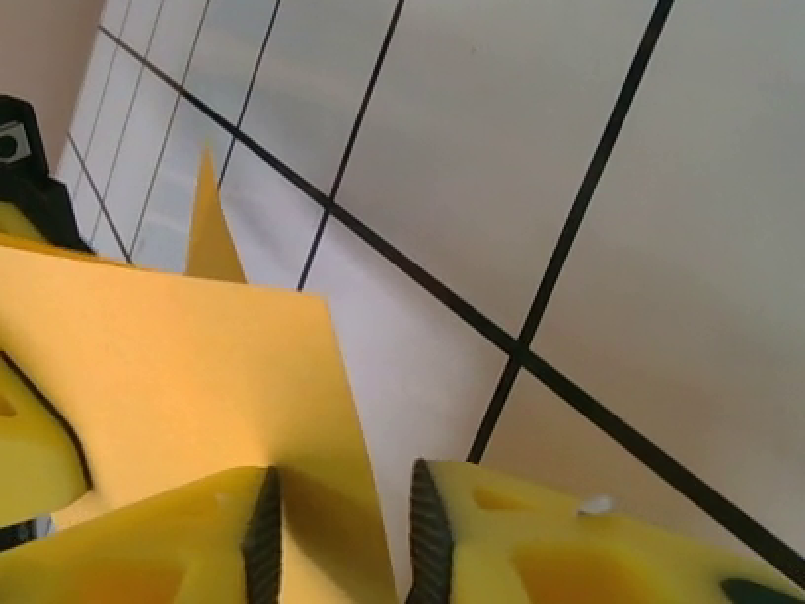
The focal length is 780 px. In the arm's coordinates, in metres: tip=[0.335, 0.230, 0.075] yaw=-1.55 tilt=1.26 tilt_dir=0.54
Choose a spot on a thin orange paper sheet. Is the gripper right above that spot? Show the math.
Thin orange paper sheet: at (184, 377)
Going straight down, the gripper lands at: (348, 505)
Error right in the image ≈ -0.009 m
Error up in the image ≈ 0.015 m
Image right, in the arm's axes = (cos(yaw), sin(yaw)) = (cos(-1.55), sin(-1.55)) = (0.021, -1.000)
Image up, in the arm's axes = (-sin(yaw), cos(yaw)) = (1.000, 0.021)
Move = error right · image right + error up · image up = -0.009 · (0.021, -1.000) + 0.015 · (1.000, 0.021) = (0.015, 0.009) m
New position = tip + move = (0.335, 0.230) + (0.015, 0.009) = (0.350, 0.239) m
Distance to move = √(0.015² + 0.009²) = 0.017 m
Lined up (within 0.02 m)? 0.017 < 0.02, so yes
